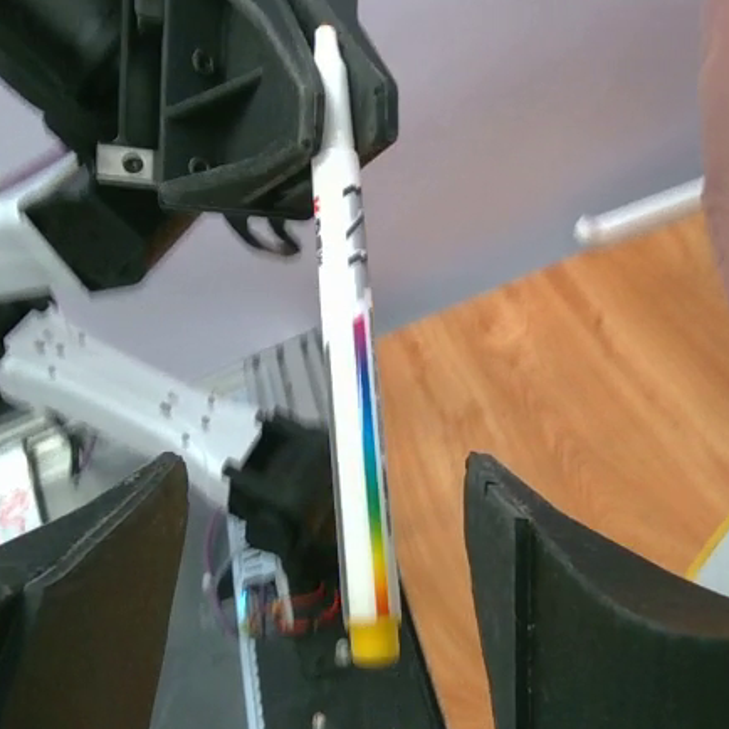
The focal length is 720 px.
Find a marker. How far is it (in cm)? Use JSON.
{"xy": [358, 449], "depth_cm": 13.3}
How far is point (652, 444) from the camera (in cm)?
57.4
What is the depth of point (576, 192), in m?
0.79
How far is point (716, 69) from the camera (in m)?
0.37
